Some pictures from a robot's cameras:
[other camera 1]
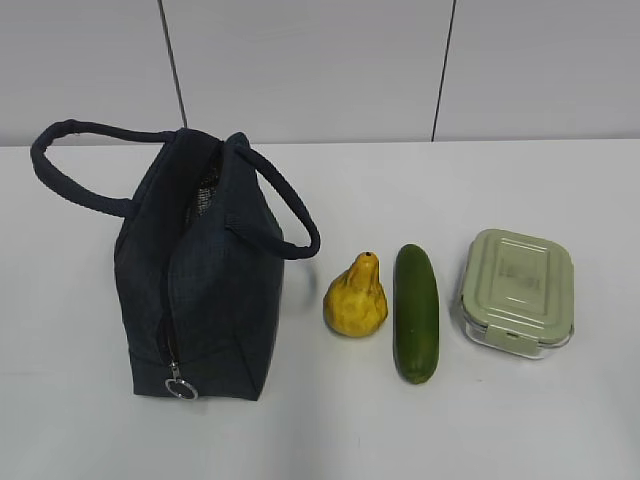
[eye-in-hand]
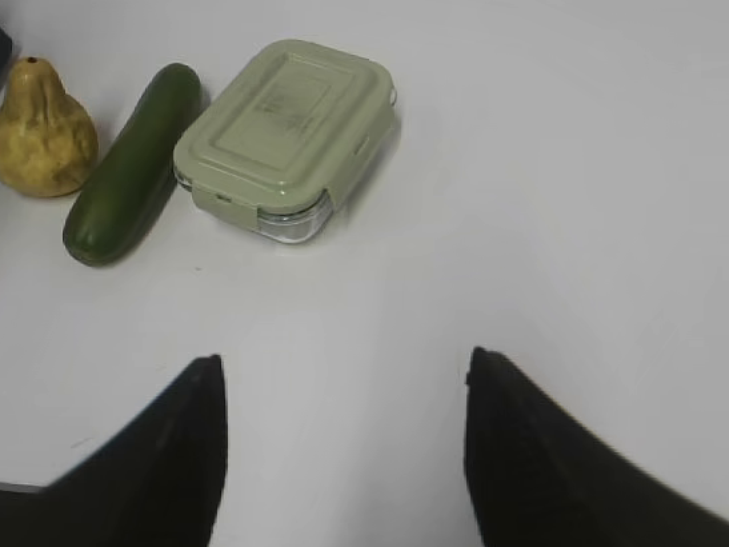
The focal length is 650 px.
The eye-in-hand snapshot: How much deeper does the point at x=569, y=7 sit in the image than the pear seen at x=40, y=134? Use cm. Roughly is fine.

15 centimetres

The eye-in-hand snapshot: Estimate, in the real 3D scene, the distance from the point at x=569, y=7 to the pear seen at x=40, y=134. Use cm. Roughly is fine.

43 centimetres

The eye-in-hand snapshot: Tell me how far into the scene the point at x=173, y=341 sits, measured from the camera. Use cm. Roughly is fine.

39 centimetres

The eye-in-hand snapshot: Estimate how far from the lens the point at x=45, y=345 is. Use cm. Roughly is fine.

39 centimetres

